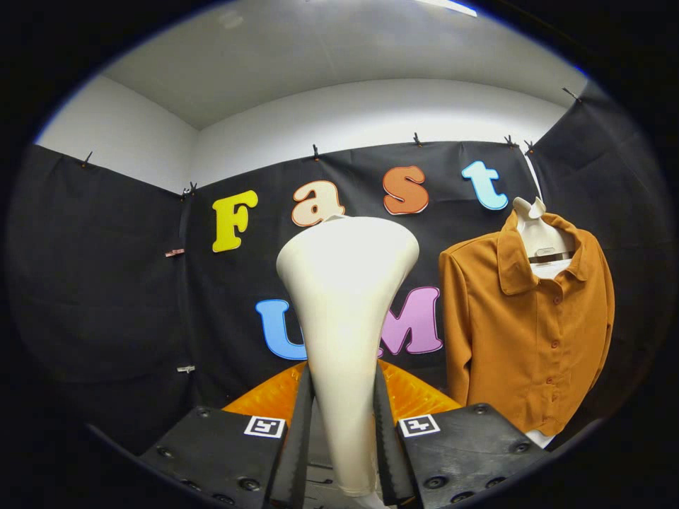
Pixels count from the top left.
- pixel [237, 105] or pixel [340, 278] nearer to camera
- Pixel [340, 278]
- How far off is pixel [203, 160] from whoever took this picture? Report lengths in centimeters.
- 129.3 centimetres
- Which lies at a shorter distance from the camera: pixel [504, 203] or pixel [199, 243]?
- Pixel [504, 203]
- what depth is pixel [229, 247] at
Report lengths in centimeters.
- 103.5 centimetres
